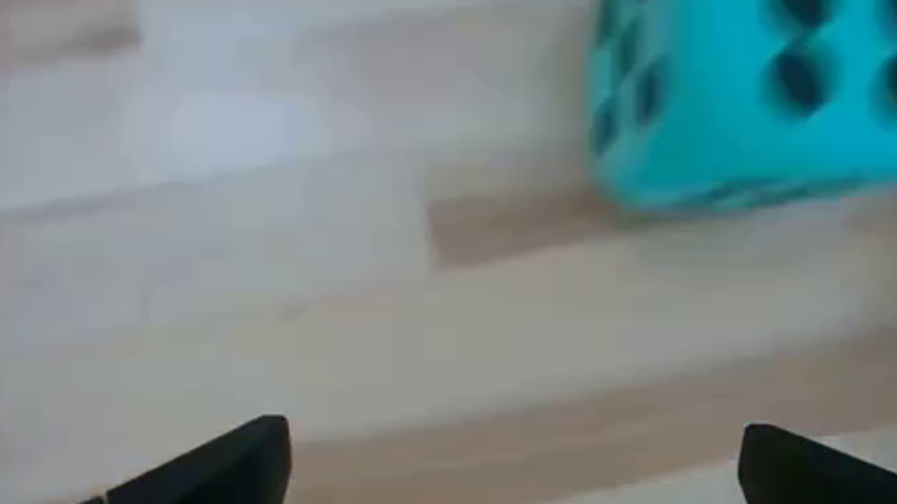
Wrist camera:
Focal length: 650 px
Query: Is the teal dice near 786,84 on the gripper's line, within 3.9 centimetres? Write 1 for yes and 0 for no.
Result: 0
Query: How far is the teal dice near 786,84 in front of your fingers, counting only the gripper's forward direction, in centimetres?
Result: I'd say 6.4 centimetres.
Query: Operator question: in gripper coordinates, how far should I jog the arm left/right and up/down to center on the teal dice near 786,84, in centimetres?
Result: Go 6.5 centimetres right and 5.8 centimetres up.
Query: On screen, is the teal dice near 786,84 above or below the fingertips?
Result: In the photo, the teal dice near 786,84 is above the fingertips.
